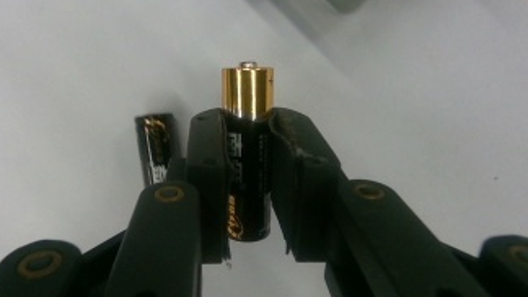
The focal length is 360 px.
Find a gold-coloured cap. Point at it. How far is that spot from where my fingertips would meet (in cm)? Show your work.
Where the fingertips would meet: at (249, 167), depth: about 11.2 cm
Gold-coloured cap: at (246, 79), depth: about 9.4 cm
Forward = object depth - fingertip depth = 9.4 - 11.2 = -1.8 cm
Right of the fingertips: about -0.2 cm
Down from the fingertips: about -2.4 cm
Straight-line distance = sqrt(forward^2 + right^2 + down^2) = sqrt((-1.8)^2 + (-0.2)^2 + (-2.4)^2) = 3.0 cm
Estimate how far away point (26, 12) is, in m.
0.135
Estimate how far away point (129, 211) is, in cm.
13.9
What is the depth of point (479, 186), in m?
0.122
